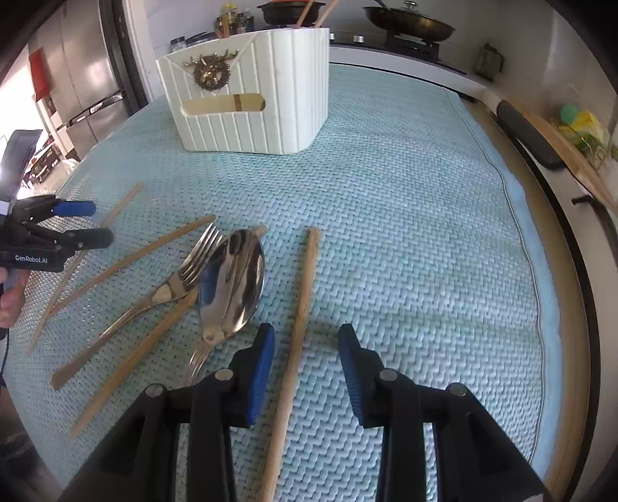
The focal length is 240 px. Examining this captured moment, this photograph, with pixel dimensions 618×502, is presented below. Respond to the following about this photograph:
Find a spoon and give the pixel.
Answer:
(235, 278)

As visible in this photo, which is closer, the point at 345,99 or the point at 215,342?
the point at 215,342

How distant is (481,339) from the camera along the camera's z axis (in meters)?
0.12

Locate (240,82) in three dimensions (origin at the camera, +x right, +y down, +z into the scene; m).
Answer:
(-0.053, -0.153, 0.148)

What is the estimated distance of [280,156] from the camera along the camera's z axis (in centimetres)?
21.5

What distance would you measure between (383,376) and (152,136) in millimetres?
424

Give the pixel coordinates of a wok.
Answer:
(409, 19)

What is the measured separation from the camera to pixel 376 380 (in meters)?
0.08

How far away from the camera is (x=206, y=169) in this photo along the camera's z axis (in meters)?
0.21

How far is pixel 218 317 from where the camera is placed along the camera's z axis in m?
0.12

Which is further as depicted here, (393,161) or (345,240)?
(393,161)

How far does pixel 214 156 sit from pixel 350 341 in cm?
22.7

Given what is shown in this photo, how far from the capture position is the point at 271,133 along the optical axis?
0.19m

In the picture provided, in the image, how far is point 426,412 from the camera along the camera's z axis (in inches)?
2.47

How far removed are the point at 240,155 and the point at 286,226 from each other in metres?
0.11

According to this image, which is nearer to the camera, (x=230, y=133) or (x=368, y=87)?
(x=230, y=133)

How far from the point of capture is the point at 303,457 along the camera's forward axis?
93 mm

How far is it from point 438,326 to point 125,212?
0.29 metres

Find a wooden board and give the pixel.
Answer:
(559,146)

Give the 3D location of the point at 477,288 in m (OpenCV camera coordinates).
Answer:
(0.123, 0.015, 0.138)

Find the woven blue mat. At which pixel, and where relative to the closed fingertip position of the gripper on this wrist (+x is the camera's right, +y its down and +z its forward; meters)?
[406,231], offset (0.074, -0.063, 0.035)

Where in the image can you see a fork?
[192, 266]

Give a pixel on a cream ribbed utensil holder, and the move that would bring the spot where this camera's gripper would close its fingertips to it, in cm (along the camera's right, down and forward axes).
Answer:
(254, 100), offset (-4.6, -18.3, 4.0)
